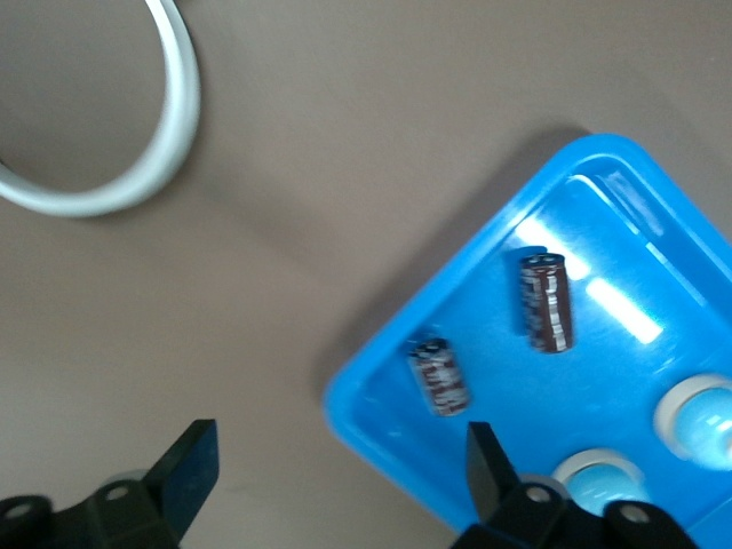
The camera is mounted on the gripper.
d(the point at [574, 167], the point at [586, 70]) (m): 0.068
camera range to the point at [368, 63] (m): 0.272
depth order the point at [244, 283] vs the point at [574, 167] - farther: point at [244, 283]
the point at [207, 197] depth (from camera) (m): 0.295
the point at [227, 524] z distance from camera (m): 0.364
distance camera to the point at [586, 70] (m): 0.271
